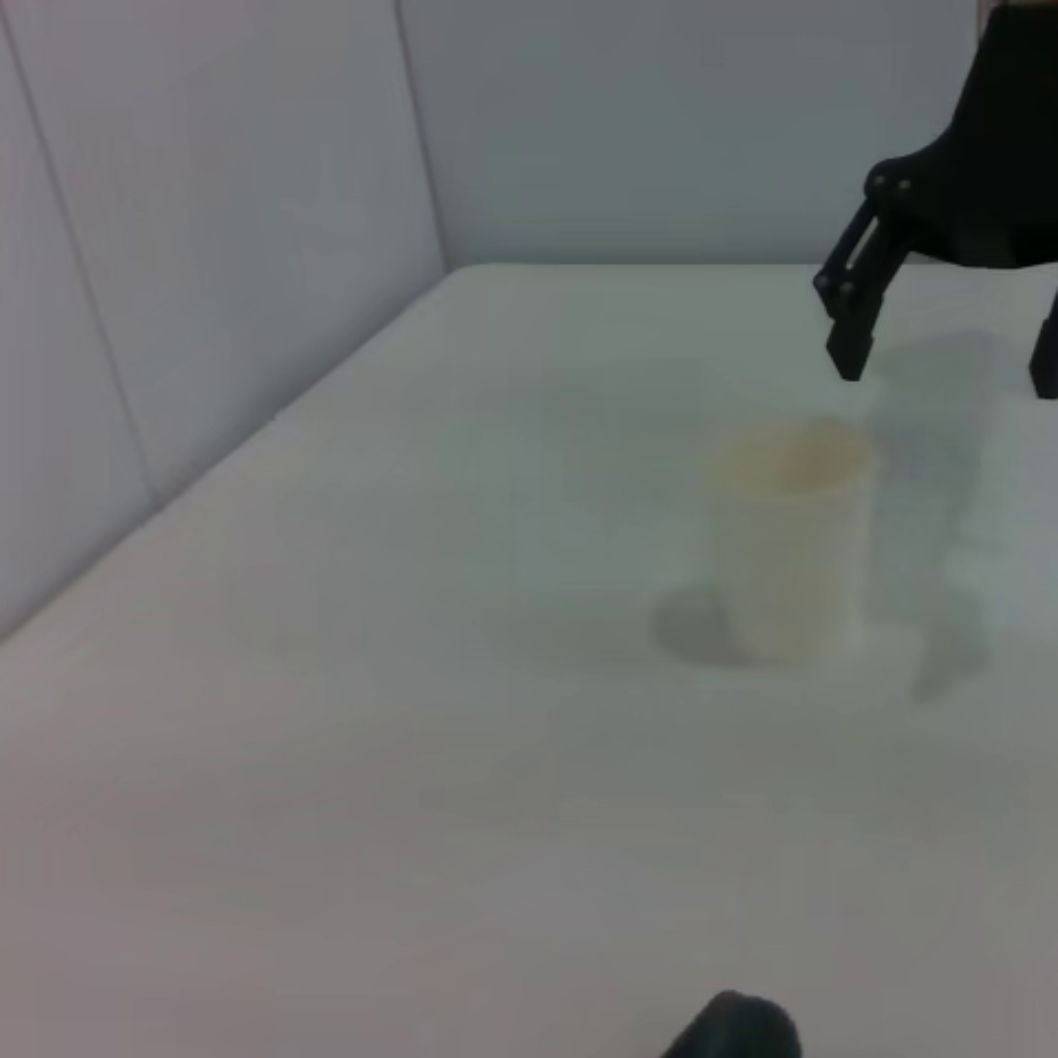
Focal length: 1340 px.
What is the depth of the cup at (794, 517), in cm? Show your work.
Real size ≈ 9.4 cm
Edge pixels: (794, 419), (794, 662)
Size in the image = 662 - 419 = 243 px
Depth = focal length * real size / size in the image = 1340 * 9.4 / 243 = 51.8 cm
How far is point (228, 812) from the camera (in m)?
0.472
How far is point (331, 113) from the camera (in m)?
0.824
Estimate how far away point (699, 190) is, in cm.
91.7
